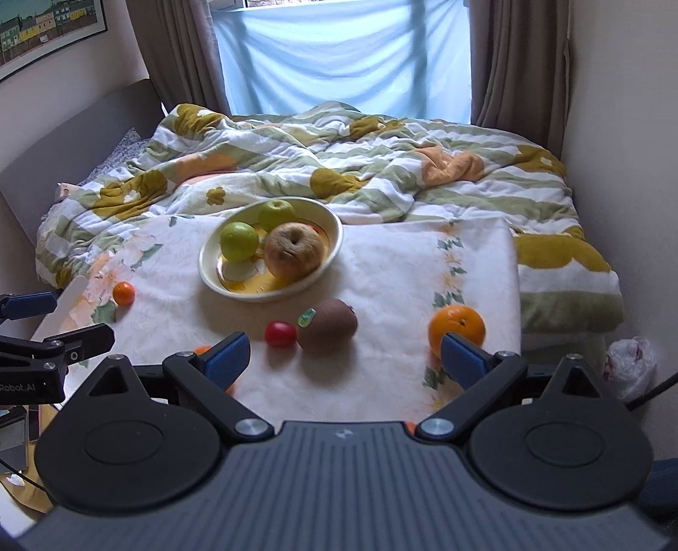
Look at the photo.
What's the range from the camera to the kiwi at (326,324) (metres)? A rough figure will do. Reply in plain English.
0.29 meters, roughly.
Tell me the distance from the viewpoint to pixel (500,38). Give it in metres. A rough figure will do. Reply in plain English.
0.90 meters.
How far away does the small red fruit at (280,334) sit from the point where this was shot (metres)? A rough figure will do. Reply in plain English.
It's roughly 0.31 meters from the lens.
